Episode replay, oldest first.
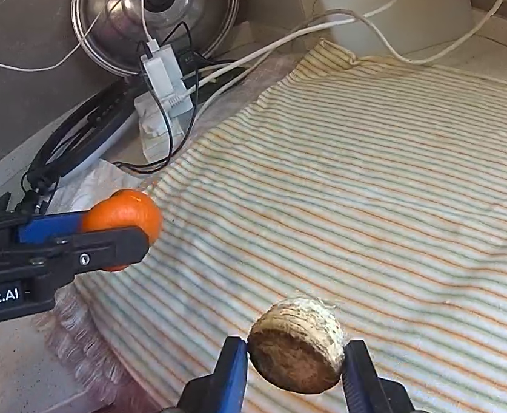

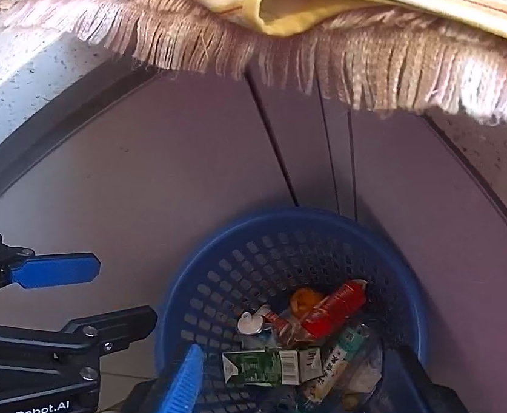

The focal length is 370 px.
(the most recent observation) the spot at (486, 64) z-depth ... 8.0 cm
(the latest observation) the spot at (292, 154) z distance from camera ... 32.3 cm
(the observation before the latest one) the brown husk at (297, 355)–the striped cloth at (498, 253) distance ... 19.3 cm
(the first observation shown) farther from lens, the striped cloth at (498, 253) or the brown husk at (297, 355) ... The striped cloth
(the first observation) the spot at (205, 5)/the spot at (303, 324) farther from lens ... The spot at (205, 5)
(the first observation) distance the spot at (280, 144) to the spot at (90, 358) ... 28.4 cm
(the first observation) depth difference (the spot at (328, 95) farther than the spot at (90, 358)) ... 16.8 cm
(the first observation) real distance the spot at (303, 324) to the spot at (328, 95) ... 38.9 cm
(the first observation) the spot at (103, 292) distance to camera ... 31.3 cm
